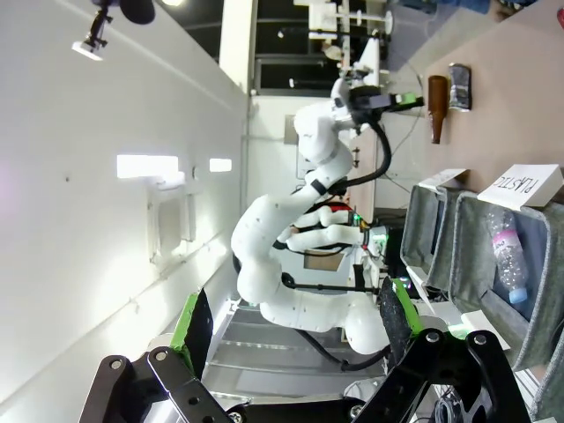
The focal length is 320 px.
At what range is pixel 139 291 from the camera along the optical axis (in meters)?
2.416

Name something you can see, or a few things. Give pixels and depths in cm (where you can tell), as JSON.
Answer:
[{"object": "glowing oblong white lamp", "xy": [146, 166], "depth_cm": 255.3}, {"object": "black stem", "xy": [87, 48]}, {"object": "plain white wall", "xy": [87, 256], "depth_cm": 180.6}]

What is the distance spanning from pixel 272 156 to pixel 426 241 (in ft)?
15.962

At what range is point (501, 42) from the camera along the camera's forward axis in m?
0.446

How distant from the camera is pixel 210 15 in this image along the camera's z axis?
17.623ft

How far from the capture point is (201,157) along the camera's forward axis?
149.26 inches

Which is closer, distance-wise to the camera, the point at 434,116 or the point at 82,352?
the point at 434,116

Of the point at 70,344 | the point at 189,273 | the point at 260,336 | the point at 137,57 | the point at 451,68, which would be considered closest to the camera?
the point at 451,68

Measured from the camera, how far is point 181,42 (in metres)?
3.014

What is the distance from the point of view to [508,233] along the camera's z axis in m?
0.442

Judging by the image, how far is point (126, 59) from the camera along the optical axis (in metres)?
2.081

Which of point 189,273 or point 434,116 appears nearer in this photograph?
point 434,116

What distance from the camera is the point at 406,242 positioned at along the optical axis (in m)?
0.836

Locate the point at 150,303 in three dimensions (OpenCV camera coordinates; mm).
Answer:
(-1175, 745, 2529)

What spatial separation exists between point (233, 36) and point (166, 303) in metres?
5.095

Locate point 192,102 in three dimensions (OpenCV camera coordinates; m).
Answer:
(-1.083, -1.322, 3.430)

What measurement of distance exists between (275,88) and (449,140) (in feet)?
17.280

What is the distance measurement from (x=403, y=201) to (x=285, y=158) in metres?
3.733
